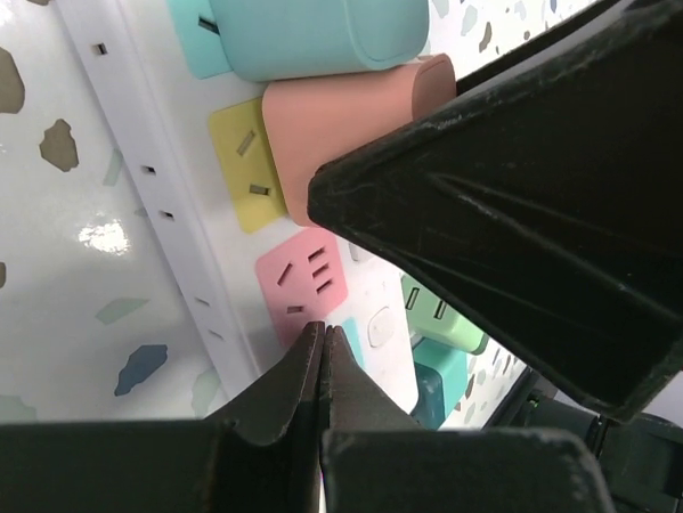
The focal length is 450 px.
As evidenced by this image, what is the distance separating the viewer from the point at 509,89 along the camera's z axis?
0.07 metres

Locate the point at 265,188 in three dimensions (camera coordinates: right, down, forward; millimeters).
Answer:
(-21, -19, 125)

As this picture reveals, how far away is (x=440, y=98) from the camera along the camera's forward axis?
104 mm

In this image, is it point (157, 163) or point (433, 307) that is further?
point (433, 307)

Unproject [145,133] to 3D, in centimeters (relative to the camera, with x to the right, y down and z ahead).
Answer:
(-4.7, -2.9, 10.7)

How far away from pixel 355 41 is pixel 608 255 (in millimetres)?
60

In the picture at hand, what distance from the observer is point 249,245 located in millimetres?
126

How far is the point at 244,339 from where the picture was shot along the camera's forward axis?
0.13m

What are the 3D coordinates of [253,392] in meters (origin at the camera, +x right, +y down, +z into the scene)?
(-0.017, 0.027, 0.088)

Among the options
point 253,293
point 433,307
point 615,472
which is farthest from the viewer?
point 615,472

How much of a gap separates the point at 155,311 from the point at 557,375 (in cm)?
11.6

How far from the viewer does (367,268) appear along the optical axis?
0.17 m

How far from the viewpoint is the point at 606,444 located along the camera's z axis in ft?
1.23

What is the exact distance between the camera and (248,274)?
12.7cm

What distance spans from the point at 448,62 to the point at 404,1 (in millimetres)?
19

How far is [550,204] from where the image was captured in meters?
0.08

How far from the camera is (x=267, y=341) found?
5.39 inches

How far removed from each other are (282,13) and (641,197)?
0.244 feet

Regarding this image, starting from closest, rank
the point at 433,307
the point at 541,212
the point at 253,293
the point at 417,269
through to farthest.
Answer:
the point at 541,212
the point at 417,269
the point at 253,293
the point at 433,307

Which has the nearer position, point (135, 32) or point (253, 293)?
point (135, 32)

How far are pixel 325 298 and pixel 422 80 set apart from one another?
82 mm

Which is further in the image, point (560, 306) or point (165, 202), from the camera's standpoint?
point (165, 202)

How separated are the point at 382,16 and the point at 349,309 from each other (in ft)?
0.34
